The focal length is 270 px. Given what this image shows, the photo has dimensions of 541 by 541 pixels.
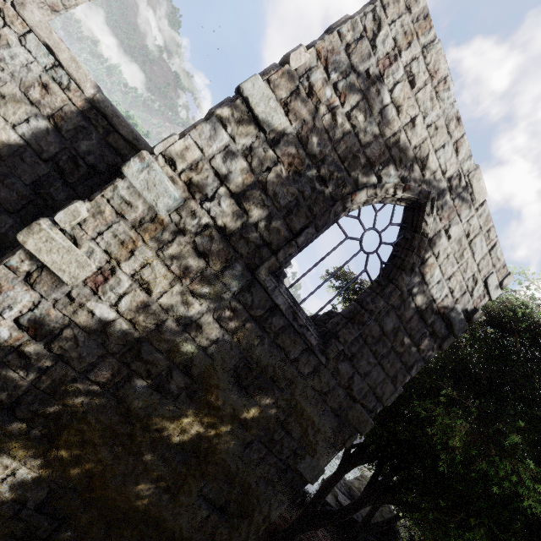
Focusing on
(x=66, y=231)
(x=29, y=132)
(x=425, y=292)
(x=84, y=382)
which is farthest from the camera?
(x=425, y=292)

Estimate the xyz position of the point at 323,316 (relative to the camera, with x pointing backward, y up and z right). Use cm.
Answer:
(-814, -139, 159)

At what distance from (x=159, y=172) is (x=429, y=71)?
4.45 m

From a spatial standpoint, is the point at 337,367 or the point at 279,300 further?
the point at 337,367

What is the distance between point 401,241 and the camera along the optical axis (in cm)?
502

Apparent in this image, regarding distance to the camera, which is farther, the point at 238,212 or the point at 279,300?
the point at 279,300

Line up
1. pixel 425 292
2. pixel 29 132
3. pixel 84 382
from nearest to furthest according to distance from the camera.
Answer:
1. pixel 84 382
2. pixel 29 132
3. pixel 425 292

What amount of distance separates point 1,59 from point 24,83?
0.31 metres

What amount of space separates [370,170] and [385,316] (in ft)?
8.47

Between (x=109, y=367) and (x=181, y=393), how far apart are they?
103cm

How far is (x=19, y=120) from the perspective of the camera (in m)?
3.67

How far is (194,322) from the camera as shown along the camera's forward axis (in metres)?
3.76

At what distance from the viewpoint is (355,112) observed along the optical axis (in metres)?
3.97

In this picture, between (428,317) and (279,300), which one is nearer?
(279,300)

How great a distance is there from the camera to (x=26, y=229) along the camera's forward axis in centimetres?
287

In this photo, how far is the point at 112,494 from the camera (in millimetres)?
3822

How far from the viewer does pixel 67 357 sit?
10.8ft

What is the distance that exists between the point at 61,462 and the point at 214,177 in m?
4.18

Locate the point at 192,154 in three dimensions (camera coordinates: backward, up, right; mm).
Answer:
(-3330, 1431, -963)

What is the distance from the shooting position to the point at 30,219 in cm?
392

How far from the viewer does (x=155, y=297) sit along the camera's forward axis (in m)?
3.51

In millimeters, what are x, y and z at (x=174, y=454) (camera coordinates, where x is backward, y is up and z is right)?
(-4043, -2748, -1434)

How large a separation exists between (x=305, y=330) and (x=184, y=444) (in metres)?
2.49
